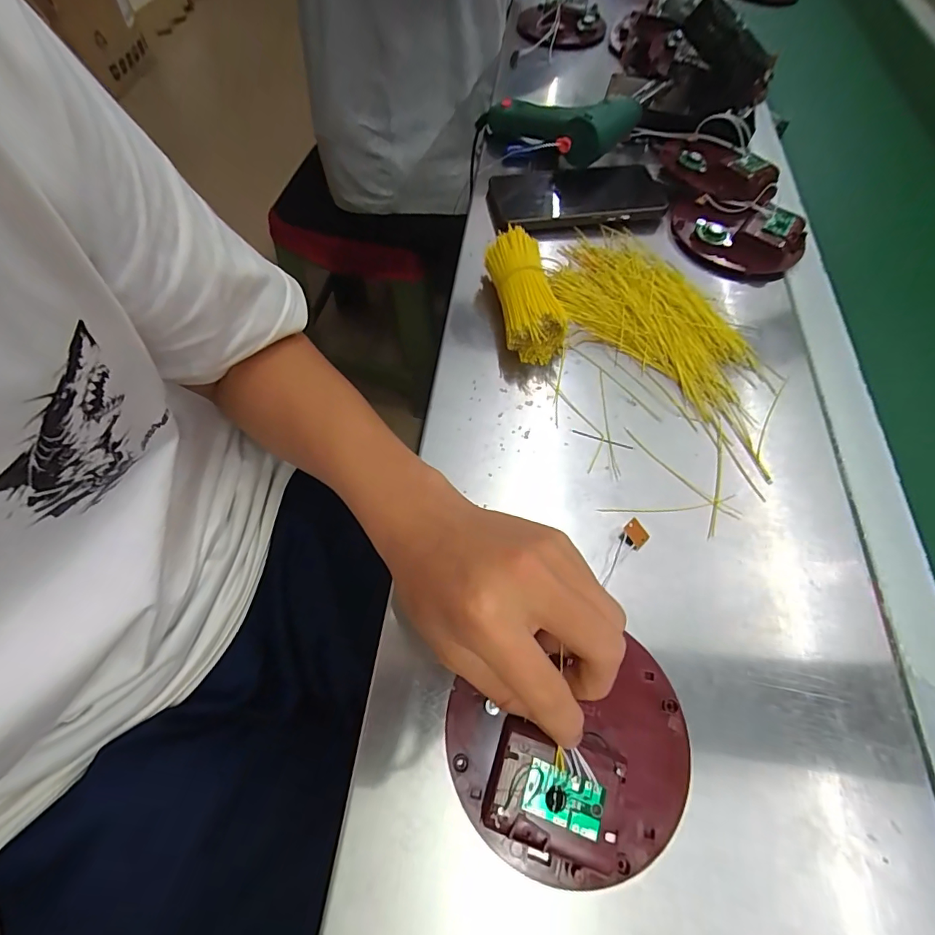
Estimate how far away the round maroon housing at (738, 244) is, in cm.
40.9
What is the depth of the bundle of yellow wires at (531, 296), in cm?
36.5
